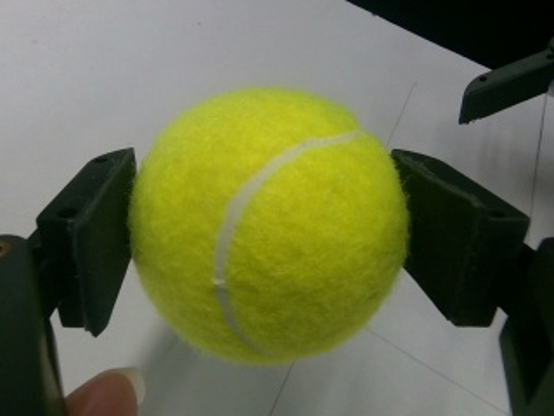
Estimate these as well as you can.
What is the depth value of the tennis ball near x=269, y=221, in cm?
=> About 8 cm.
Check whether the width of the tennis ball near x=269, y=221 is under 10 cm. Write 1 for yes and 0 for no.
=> 1
